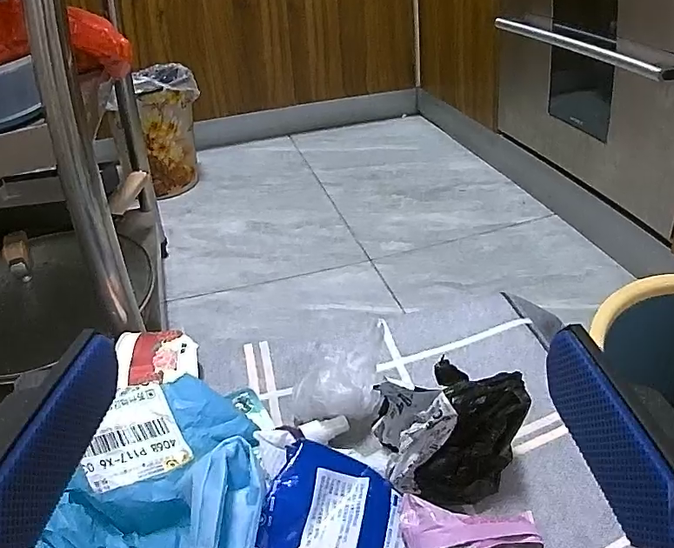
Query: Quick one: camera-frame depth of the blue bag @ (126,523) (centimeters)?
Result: 30.8 centimeters
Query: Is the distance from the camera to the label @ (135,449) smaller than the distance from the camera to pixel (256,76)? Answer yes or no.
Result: Yes
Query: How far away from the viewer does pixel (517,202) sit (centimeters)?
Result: 120.5 centimeters
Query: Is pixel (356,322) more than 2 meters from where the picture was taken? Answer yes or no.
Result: No
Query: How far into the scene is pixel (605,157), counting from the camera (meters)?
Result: 0.915 meters
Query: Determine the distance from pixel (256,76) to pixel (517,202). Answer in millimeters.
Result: 847 millimeters
